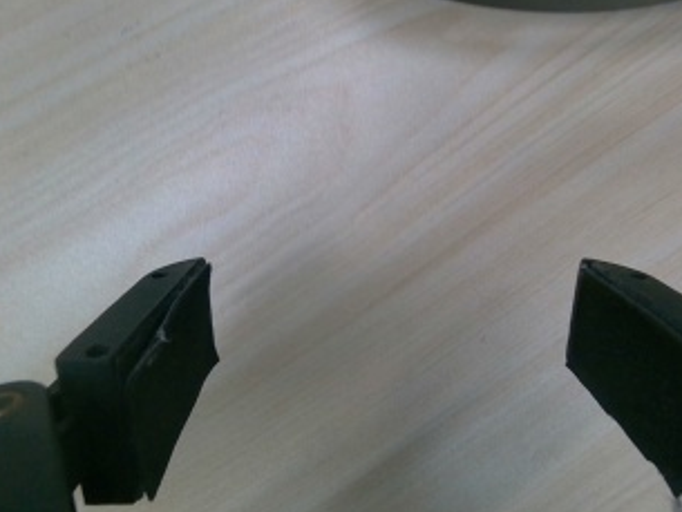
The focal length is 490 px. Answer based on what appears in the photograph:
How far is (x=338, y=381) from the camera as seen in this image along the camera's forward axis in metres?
0.154

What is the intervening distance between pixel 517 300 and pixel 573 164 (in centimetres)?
5.0

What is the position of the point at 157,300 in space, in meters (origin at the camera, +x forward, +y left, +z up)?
(0.079, 0.030, -0.007)

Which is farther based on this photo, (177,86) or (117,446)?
(177,86)

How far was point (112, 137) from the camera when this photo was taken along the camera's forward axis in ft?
0.468

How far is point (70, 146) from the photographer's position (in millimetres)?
141

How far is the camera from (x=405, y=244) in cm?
15.6

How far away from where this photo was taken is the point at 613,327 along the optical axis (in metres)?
0.083

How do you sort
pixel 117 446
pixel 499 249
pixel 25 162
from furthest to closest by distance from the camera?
pixel 499 249 > pixel 25 162 > pixel 117 446

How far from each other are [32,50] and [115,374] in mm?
122

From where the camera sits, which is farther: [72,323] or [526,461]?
[526,461]

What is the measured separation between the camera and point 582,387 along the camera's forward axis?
166 millimetres

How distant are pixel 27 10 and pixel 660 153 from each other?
207 millimetres

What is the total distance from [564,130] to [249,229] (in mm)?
110

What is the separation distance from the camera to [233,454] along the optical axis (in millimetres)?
149

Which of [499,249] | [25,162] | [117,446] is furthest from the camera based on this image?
[499,249]

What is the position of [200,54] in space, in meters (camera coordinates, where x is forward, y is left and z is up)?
(0.146, 0.042, 0.061)

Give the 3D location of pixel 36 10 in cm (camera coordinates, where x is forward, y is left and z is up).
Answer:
(14.0, 8.8, 7.1)

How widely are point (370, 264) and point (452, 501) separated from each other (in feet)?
0.274

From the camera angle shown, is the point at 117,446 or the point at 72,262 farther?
the point at 72,262

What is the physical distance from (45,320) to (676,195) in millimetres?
210

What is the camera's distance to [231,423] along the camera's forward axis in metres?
0.149

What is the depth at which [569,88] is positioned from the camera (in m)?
0.163
